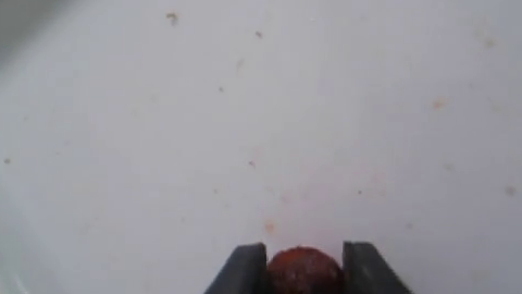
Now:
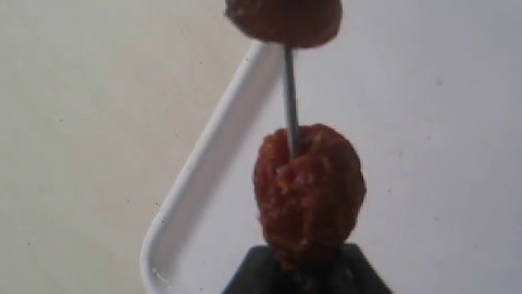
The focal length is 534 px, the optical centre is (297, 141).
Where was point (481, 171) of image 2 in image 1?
out of view
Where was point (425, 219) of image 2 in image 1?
[486, 183]
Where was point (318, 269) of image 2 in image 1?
moved
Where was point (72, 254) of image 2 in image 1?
out of view
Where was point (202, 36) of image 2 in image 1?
out of view
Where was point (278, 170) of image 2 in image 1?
moved
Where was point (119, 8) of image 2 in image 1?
out of view
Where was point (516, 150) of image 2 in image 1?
out of view
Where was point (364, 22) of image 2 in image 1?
out of view
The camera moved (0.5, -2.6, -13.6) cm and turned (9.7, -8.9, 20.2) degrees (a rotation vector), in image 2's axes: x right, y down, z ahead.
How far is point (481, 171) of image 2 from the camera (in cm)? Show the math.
In image 1: out of view, so can't triangulate
Depth ~ 23.8 cm
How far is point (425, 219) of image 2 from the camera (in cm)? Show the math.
In image 1: (486, 183)
Lens distortion: small
With the camera's turn undone = (486, 183) rotated by (-9.7, 8.9, -20.2) degrees = (608, 190)
Disparity in x = 608 - 425 = 183 px
Pixels from centre = 608 - 297 = 311 px
Depth = (focal length * move right - pixels from centre * move ahead) / disparity = (534 * 0.5 - 311 * (-13.6)) / 183 = (267 - (-4229.6)) / 183 = 4496.6 / 183 = 24.6 cm
